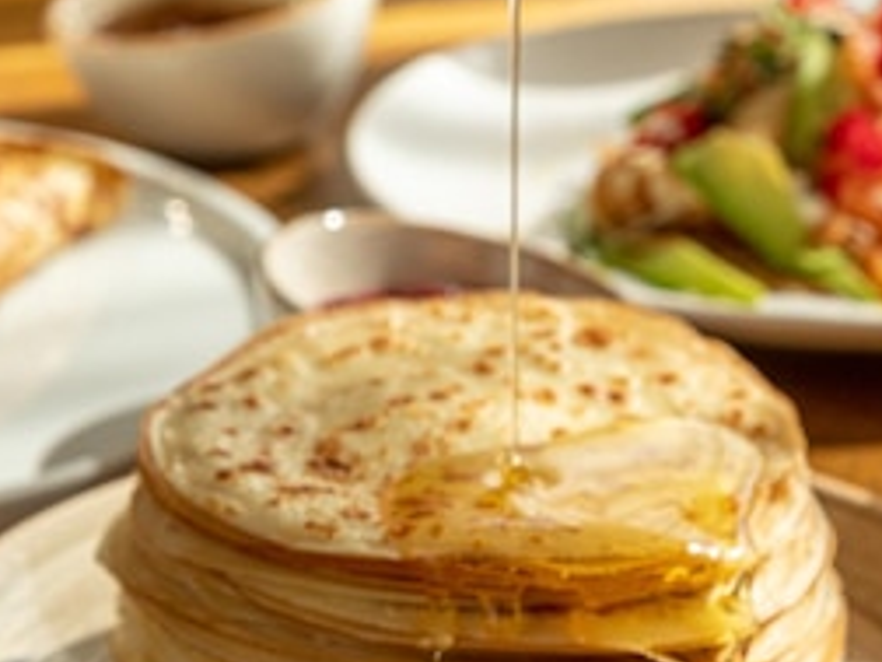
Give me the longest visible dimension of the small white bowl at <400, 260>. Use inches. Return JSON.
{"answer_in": 3.3}
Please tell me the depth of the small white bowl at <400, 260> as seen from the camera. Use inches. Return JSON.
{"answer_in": 44.2}
